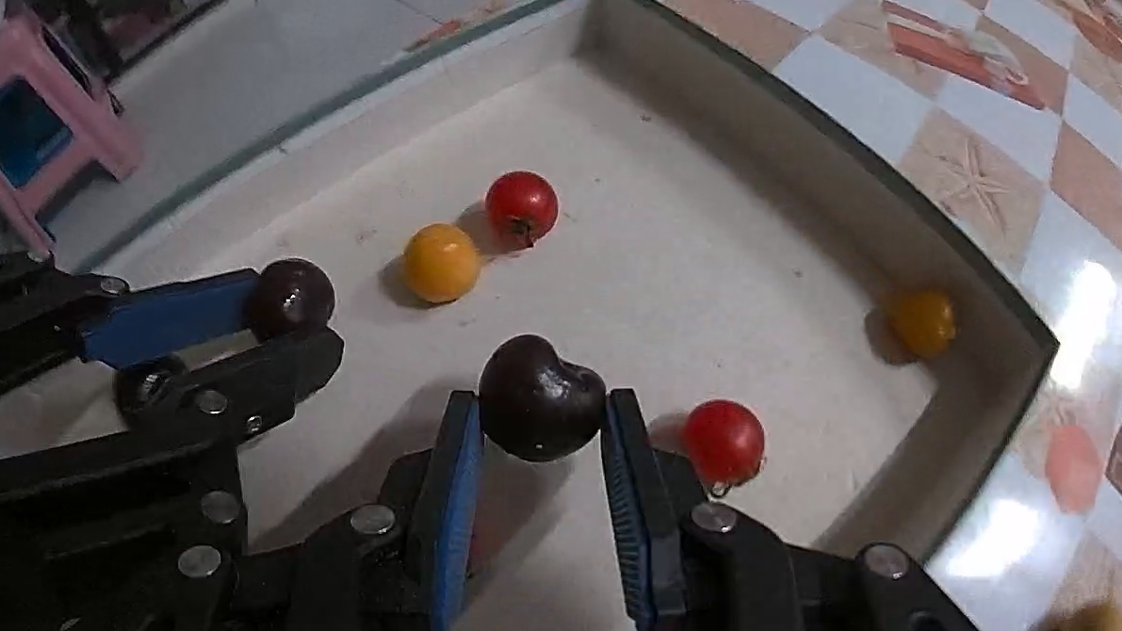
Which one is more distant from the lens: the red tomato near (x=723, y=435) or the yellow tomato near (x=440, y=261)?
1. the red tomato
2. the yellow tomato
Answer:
2.
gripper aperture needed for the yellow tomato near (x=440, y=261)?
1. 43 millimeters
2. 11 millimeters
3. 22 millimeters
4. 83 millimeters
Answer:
3.
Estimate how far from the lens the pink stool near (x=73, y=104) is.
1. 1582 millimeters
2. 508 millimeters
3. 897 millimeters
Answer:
3.
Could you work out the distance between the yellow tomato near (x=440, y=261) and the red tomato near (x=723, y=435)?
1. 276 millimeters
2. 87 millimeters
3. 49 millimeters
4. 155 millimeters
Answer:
2.
